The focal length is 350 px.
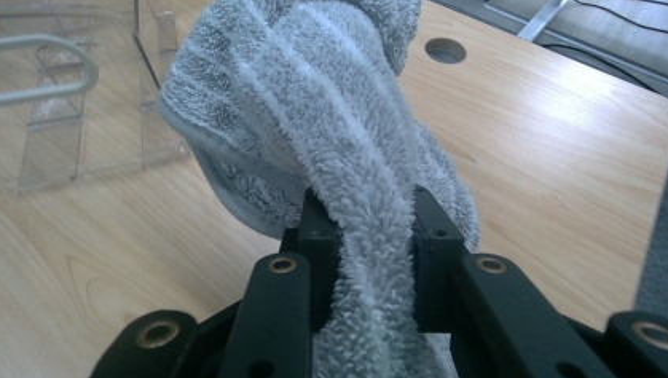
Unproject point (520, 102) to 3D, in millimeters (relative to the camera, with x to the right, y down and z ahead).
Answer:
(202, -93, 372)

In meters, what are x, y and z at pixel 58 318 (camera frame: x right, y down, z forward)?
(-0.192, 0.090, 0.240)

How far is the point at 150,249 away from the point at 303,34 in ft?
0.764

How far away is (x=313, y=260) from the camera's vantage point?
77mm

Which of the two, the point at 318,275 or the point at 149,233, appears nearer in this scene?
the point at 318,275

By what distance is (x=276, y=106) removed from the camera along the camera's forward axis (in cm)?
9.4

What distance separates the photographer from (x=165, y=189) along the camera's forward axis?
11.78 inches

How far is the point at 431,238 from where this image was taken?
75 mm

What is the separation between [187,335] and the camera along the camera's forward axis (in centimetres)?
5.5

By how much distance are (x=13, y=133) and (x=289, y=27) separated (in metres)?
0.362

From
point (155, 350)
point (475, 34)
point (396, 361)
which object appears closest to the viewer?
point (155, 350)

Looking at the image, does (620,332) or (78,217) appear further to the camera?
(78,217)

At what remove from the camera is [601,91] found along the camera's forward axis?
0.387 meters

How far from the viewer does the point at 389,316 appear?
78mm

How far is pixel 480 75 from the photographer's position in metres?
0.393

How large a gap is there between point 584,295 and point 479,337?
26.7 centimetres

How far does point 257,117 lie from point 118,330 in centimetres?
22.0

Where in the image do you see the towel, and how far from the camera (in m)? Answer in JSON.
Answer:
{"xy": [330, 134], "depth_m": 0.089}
